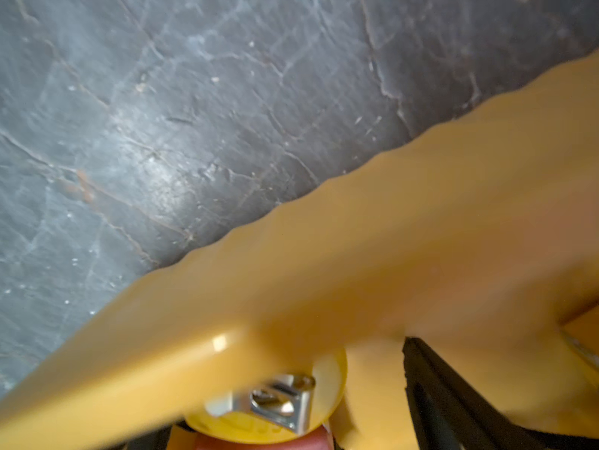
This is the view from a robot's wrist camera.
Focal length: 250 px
### Could you estimate how far point (369, 130) is from the camera? (in centimetres)
In this image, the depth of point (369, 130) is roughly 7.9 cm.

### Say the depth of the tape measure @ (268, 404). (in centimetres)
The distance from the camera to the tape measure @ (268, 404) is 8.0 cm.

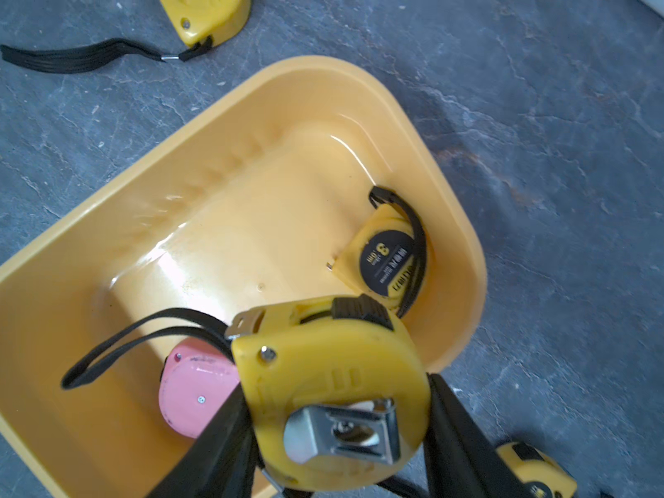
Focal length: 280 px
### Could you estimate how far point (511, 203) is from the camera? (in centimetres)
In this image, the depth of point (511, 203) is roughly 20.5 cm.

### Say the depth of the yellow tape measure @ (326, 357). (in centimetres)
The distance from the camera to the yellow tape measure @ (326, 357) is 7.4 cm.

